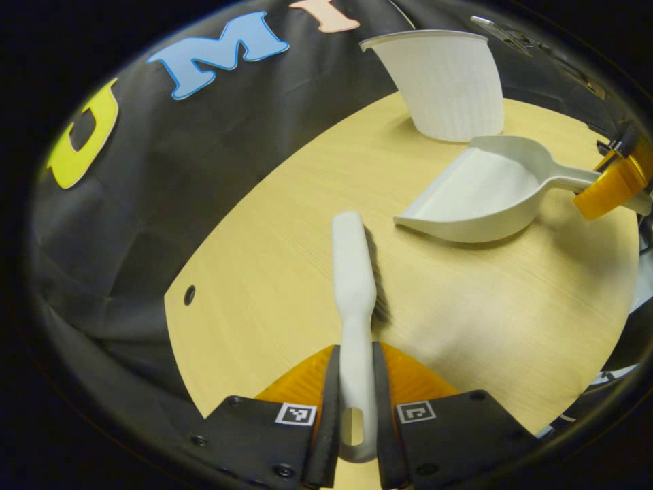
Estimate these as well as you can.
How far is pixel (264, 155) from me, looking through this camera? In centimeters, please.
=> 48.5 cm.
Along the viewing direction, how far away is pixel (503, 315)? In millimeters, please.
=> 140 mm.
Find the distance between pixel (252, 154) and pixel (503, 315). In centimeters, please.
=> 57.1 cm.
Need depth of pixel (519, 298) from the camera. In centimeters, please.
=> 13.8 cm.
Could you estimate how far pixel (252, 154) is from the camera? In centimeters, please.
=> 46.5 cm.
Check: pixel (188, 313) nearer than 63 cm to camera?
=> Yes.
